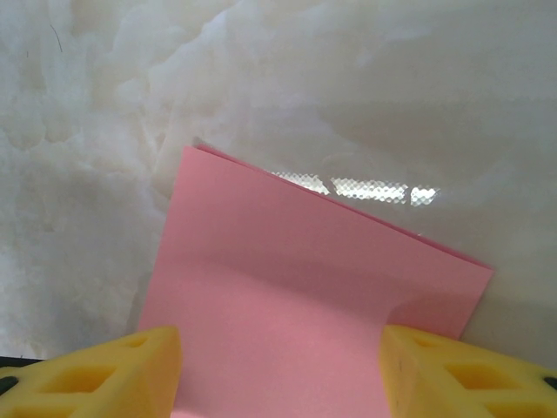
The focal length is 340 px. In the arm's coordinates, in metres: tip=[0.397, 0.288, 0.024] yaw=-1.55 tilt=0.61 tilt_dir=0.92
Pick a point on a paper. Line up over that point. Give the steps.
Paper: at (281, 282)
Spot straight below the gripper: (303, 322)
Error right in the picture ≈ -0.007 m
Error up in the picture ≈ 0.012 m
Picture right, in the arm's axes = (cos(yaw), sin(yaw)) = (cos(-1.55), sin(-1.55)) = (0.021, -1.000)
Picture up, in the arm's axes = (-sin(yaw), cos(yaw)) = (1.000, 0.021)
Move = error right × picture right + error up × picture up = -0.007 × (0.021, -1.000) + 0.012 × (1.000, 0.021) = (0.012, 0.007) m
Target = tip + move = (0.397, 0.288) + (0.012, 0.007) = (0.409, 0.295) m
Distance to move = √(0.012² + 0.007²) = 0.014 m
Lined up before moving (within 0.02 m)? 0.014 < 0.02, so yes
